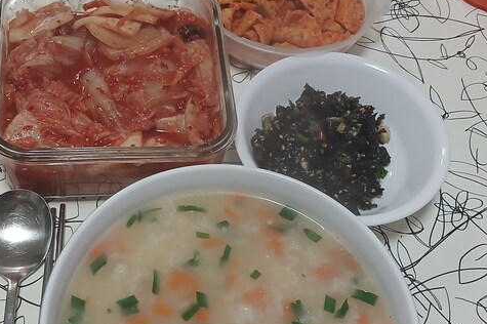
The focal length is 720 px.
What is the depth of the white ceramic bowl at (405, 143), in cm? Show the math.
Edges: (247, 83), (444, 180)
Actual span ~ 14.7 cm
Apparent span = sqrt((444 - 247)**2 + (180 - 83)**2) = 220 px
Distance = focal length * actual span / apparent span = 720 * 14.7 / 220 = 48.1 cm
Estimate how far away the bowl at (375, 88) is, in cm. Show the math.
Edges: (246, 84), (444, 182)
Actual span ~ 14.8 cm
Apparent span = sqrt((444 - 246)**2 + (182 - 84)**2) = 221 px
Distance = focal length * actual span / apparent span = 720 * 14.8 / 221 = 48.2 cm
